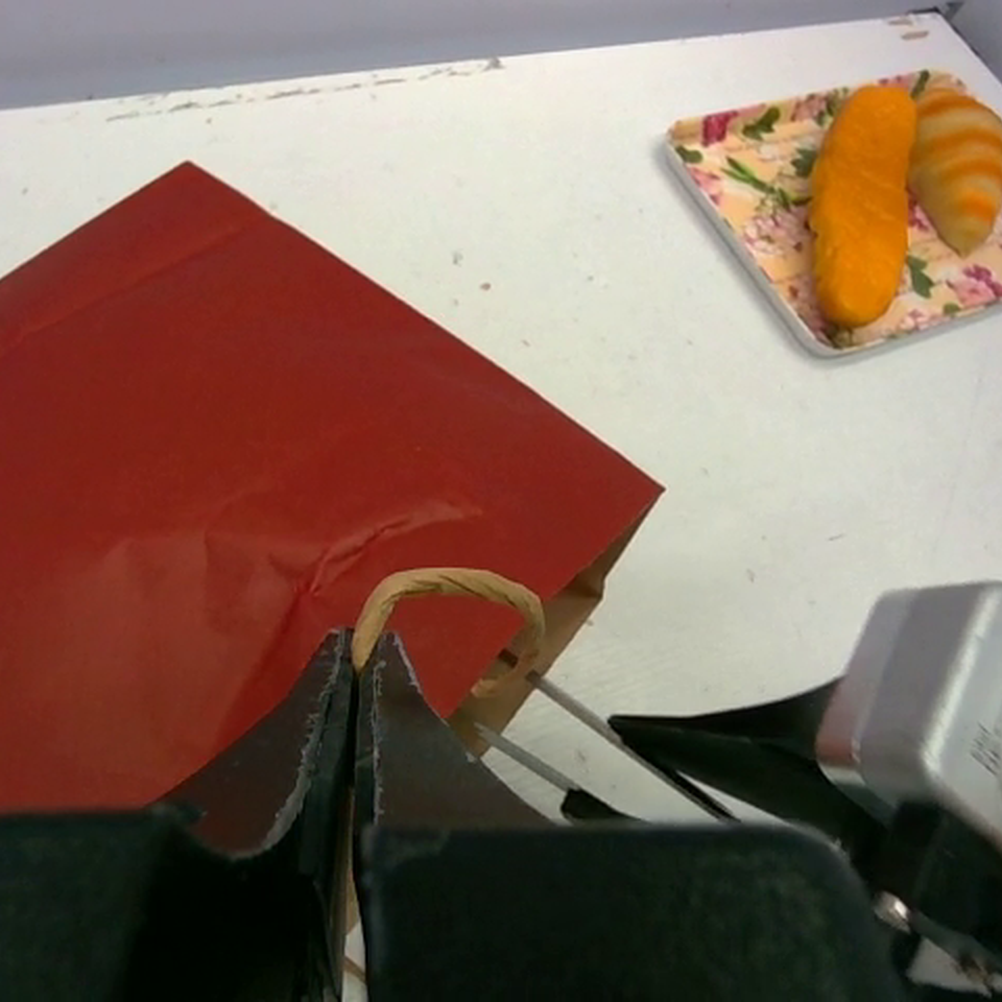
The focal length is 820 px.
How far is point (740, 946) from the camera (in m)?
0.031
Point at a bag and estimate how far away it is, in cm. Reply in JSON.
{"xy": [61, 541], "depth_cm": 25.1}
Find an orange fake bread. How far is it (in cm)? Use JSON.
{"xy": [859, 178], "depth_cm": 54.1}
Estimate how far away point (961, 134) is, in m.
0.572
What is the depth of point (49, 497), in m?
0.256
